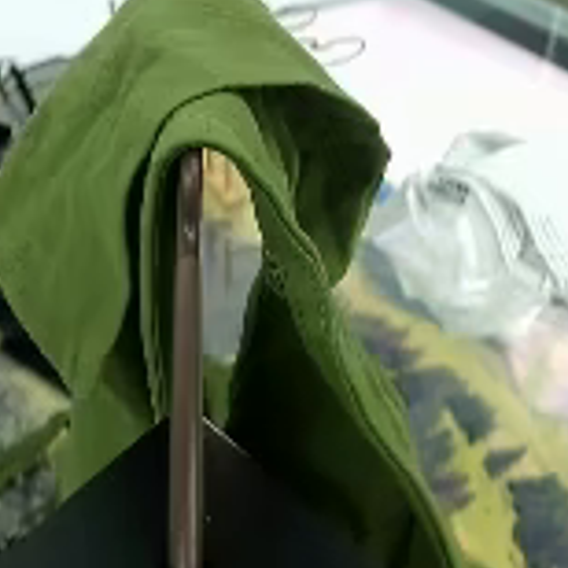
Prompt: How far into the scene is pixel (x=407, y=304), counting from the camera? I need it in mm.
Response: Maybe 732 mm.

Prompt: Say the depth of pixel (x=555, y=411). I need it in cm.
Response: Its depth is about 63.6 cm.

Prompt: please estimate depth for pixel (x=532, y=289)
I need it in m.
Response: The depth is 0.664 m.

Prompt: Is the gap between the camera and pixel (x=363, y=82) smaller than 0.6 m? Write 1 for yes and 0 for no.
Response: 0

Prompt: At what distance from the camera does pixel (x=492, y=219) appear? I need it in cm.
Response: The camera is 66.2 cm from pixel (x=492, y=219).

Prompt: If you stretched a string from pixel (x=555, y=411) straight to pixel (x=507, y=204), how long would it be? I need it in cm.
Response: 15.6 cm or so.

